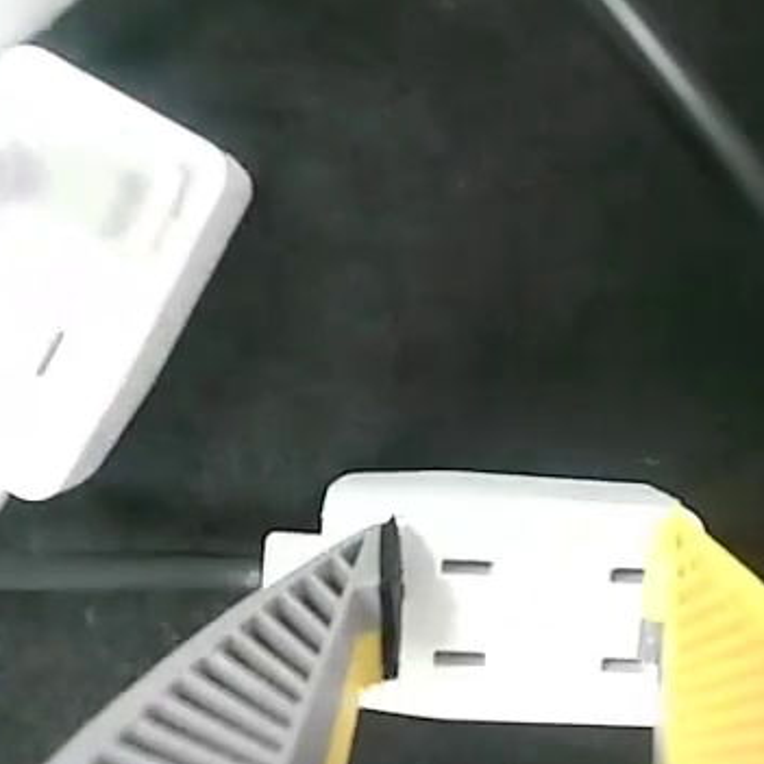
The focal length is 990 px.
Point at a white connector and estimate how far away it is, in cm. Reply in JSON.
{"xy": [523, 567], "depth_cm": 13.0}
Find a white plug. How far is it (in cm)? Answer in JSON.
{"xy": [64, 249], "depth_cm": 11.2}
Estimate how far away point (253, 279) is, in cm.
13.1
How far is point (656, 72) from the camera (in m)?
0.130
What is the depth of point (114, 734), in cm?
8.8
